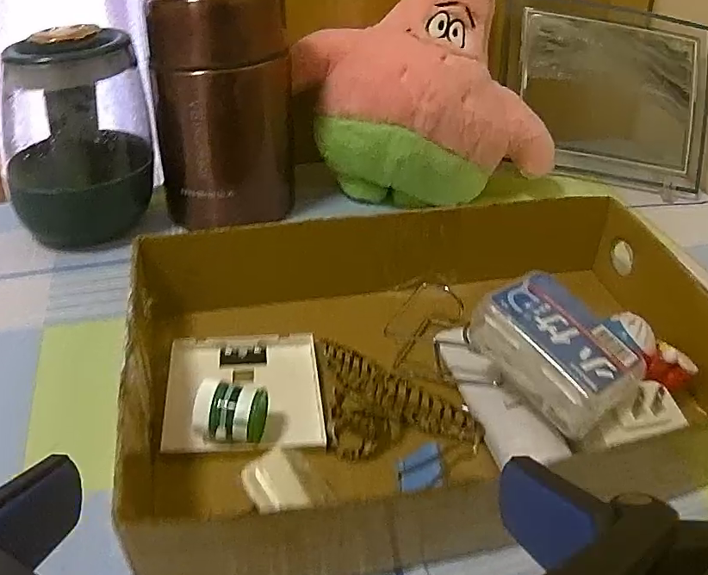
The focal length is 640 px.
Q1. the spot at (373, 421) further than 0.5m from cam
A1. no

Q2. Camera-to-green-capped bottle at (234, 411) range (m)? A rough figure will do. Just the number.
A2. 0.31

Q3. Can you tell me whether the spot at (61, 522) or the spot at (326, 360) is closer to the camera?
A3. spot at (61, 522)

